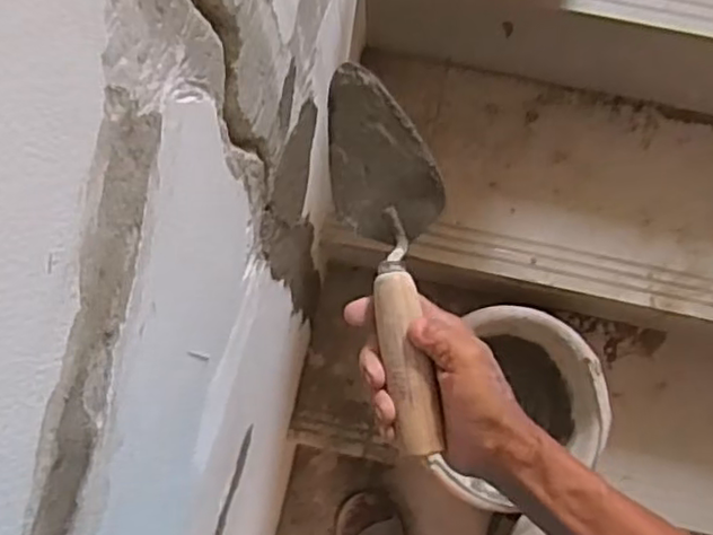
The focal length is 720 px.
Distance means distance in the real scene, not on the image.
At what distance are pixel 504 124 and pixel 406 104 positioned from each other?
13.1 cm

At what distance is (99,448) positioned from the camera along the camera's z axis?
13.07 inches

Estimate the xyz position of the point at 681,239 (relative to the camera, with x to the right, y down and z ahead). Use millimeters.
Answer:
(425, -36, 935)

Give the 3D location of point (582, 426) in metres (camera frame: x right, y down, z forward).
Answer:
(0.288, 0.202, 0.913)

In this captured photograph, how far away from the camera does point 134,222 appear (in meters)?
0.318

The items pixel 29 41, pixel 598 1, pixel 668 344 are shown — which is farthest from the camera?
pixel 668 344

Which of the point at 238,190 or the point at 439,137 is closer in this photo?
the point at 238,190

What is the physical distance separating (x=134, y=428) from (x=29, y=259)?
0.166 metres

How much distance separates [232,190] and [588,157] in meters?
0.607

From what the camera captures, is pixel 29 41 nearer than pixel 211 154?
Yes

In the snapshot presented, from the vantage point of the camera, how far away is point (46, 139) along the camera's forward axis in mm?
231

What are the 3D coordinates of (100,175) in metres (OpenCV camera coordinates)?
(-0.098, -0.035, 0.275)

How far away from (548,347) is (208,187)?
2.089 feet

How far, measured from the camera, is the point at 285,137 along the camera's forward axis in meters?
0.604

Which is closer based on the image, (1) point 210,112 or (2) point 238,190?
(1) point 210,112

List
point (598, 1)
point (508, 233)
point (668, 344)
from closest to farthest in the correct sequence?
point (598, 1), point (508, 233), point (668, 344)

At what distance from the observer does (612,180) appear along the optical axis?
0.940 m

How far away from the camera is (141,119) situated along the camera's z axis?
0.986 feet

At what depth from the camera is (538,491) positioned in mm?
448

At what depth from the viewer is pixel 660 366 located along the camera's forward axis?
3.491 feet

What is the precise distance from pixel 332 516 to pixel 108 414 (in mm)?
951

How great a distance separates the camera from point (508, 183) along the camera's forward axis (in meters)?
0.929

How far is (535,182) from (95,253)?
0.732 metres
